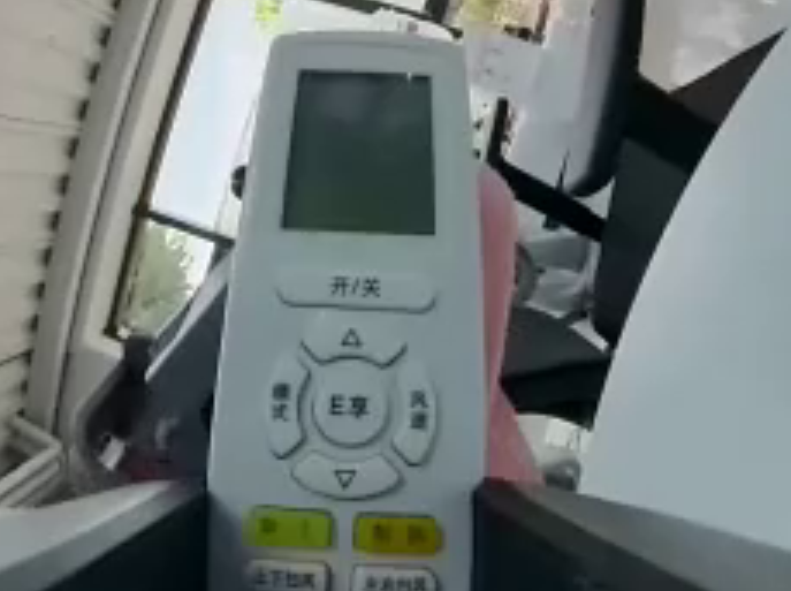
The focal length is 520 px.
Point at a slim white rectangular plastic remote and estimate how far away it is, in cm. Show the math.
Location: (354, 357)
Opposite edges: (219, 370), (480, 399)
Apparent span = sqrt((480 - 219)**2 + (399 - 370)**2) = 263 px
True span ~ 4.9 cm
Distance from the camera = focal length * true span / apparent span = 520 * 4.9 / 263 = 9.7 cm
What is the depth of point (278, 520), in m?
0.09
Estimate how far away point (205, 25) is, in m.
3.38
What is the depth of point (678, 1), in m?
1.91
